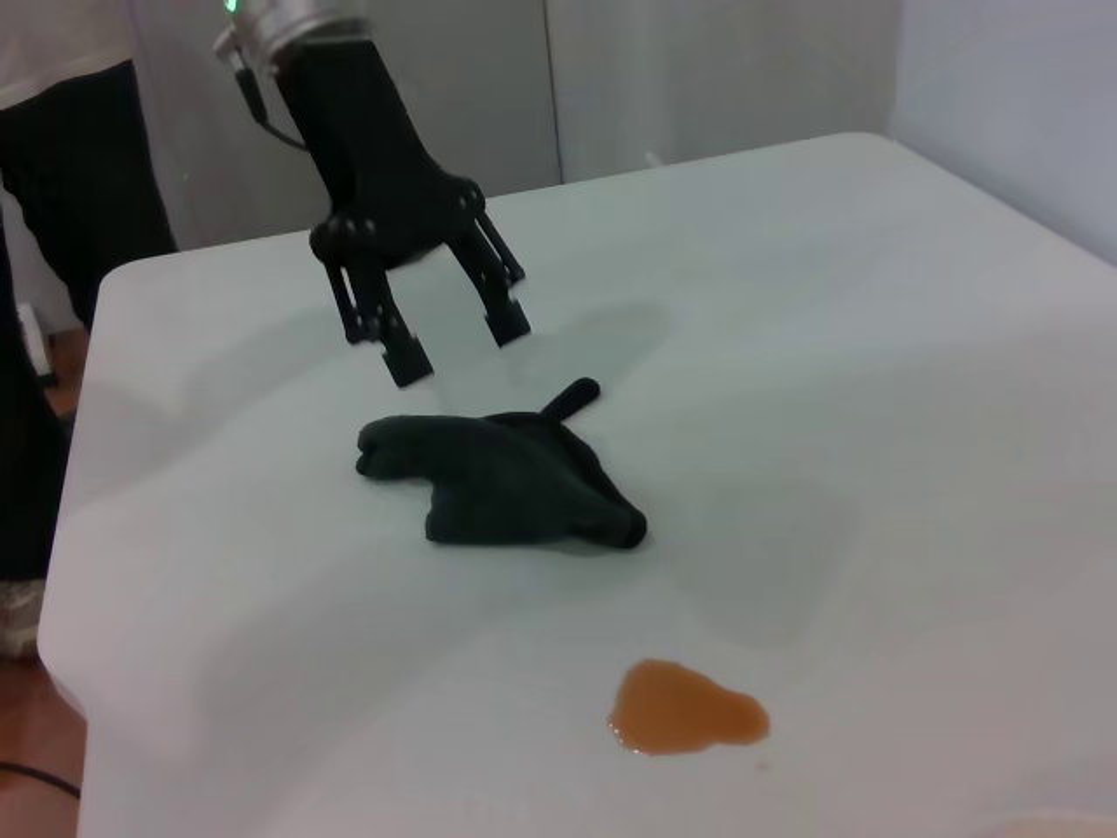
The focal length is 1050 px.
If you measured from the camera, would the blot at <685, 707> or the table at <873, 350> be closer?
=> The blot.
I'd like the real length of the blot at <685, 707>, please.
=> Around 5.3 centimeters.
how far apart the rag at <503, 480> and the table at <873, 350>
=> Around 23.7 centimeters.
